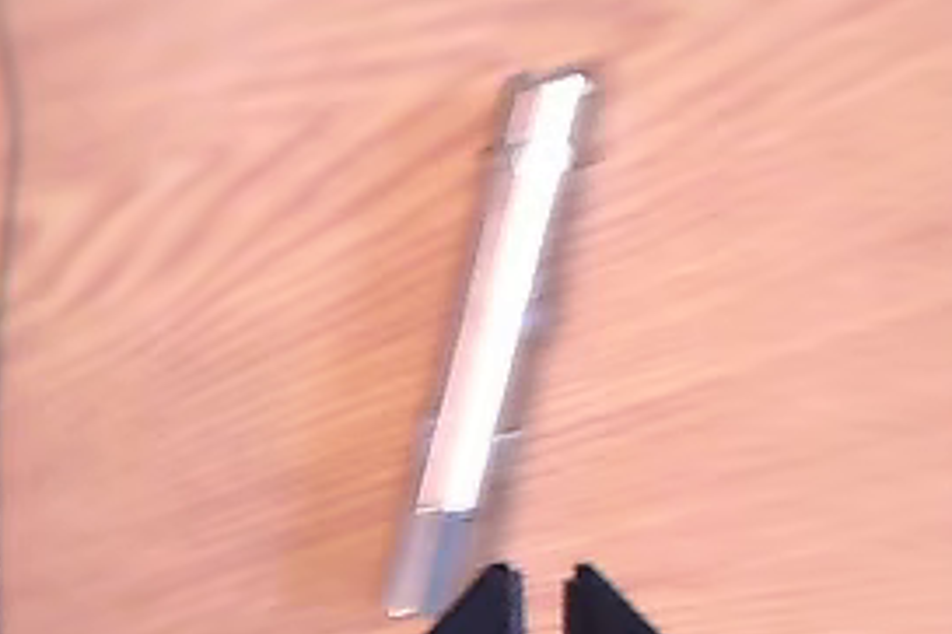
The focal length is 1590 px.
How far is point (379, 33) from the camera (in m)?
0.357
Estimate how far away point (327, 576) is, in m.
0.339
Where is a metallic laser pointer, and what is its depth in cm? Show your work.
Pixel: (474, 425)
Opposite edges: (429, 609), (555, 74)
Span in the image = √((555 − 429)² + (609 − 74)²) = 550 px
Real span ≈ 11.0 cm
Depth = focal length × real span ÷ span in the image = 1590 × 11.0 ÷ 550 = 31.8 cm
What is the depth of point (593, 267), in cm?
31.8
